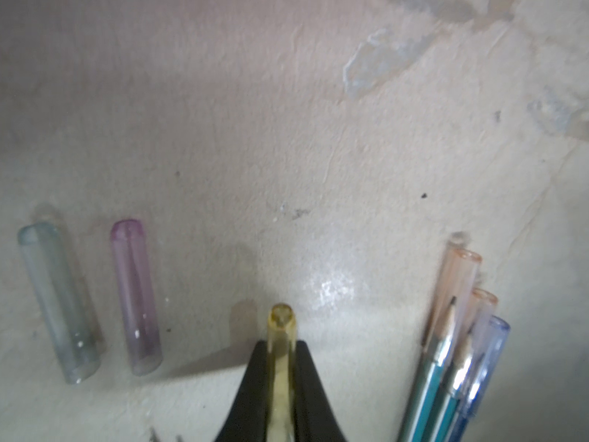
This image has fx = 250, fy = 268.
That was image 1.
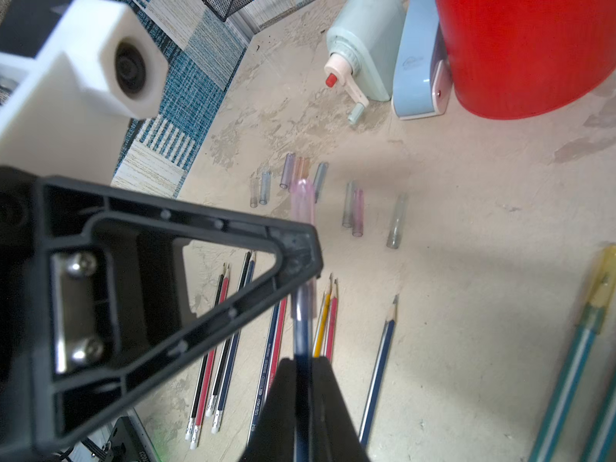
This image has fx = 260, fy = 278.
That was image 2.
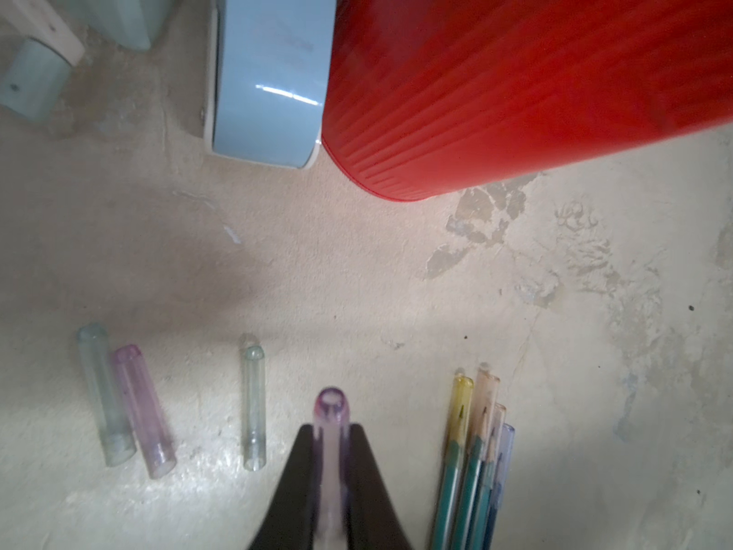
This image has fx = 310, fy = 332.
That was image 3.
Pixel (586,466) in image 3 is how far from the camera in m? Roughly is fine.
About 0.27 metres from the camera.

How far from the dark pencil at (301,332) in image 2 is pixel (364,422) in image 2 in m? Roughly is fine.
Around 0.14 metres.

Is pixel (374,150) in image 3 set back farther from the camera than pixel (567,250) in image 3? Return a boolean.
False

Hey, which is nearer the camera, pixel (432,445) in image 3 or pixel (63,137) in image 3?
It's pixel (63,137) in image 3.

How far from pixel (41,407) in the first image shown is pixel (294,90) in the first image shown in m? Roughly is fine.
About 0.13 metres apart.

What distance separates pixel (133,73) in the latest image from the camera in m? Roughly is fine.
Roughly 0.10 metres.

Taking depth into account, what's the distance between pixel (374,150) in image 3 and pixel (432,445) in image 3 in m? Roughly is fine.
approx 0.16 metres

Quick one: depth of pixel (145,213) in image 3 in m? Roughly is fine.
0.11 metres or so.

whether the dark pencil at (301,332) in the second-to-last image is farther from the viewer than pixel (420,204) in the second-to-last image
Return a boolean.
False

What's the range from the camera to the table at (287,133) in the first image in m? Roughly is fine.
I'd estimate 0.08 metres.

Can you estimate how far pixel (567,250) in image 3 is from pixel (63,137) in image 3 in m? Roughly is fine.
Close to 0.30 metres.

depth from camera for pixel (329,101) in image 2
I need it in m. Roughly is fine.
Looks like 0.35 metres.

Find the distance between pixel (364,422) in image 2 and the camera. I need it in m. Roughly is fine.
I'd say 0.19 metres.

